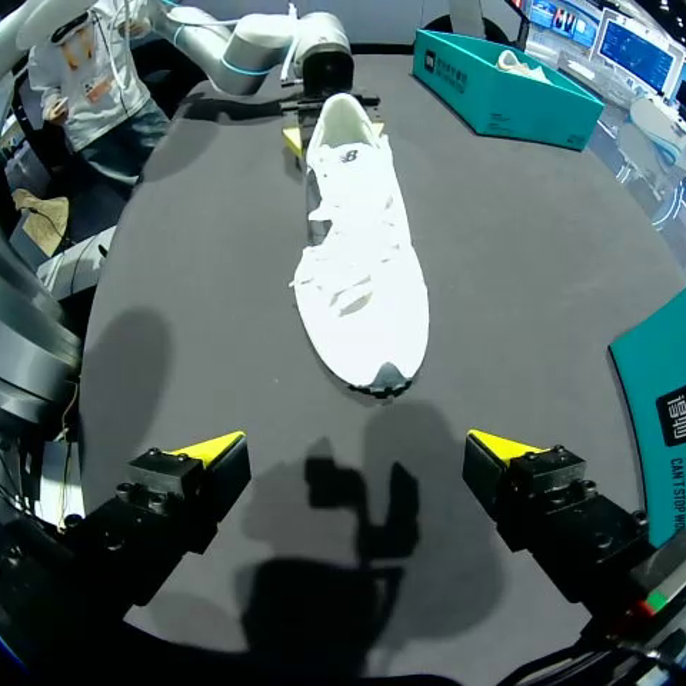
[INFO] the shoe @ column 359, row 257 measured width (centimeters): 9.2
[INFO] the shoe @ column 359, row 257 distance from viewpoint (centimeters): 22.0
